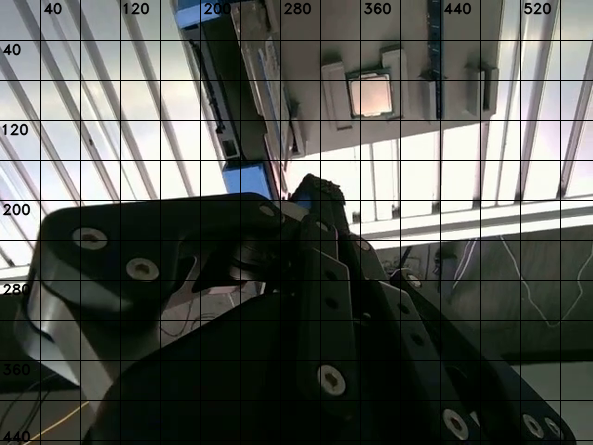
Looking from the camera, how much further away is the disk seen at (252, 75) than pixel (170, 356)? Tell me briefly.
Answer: My estimate is 10.0 cm.
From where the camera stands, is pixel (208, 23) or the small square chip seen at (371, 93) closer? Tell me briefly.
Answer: Pixel (208, 23).
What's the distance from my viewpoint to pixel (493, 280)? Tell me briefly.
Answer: That's 149.3 cm.
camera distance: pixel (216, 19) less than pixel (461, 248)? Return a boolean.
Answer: true
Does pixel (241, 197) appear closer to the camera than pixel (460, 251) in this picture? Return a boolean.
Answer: true
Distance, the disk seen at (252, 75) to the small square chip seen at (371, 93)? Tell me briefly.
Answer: Straight line: 15.7 cm.
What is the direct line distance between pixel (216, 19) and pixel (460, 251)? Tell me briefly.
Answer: 145.4 cm
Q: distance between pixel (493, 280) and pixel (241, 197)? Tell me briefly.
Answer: Somewhere around 163.0 cm.
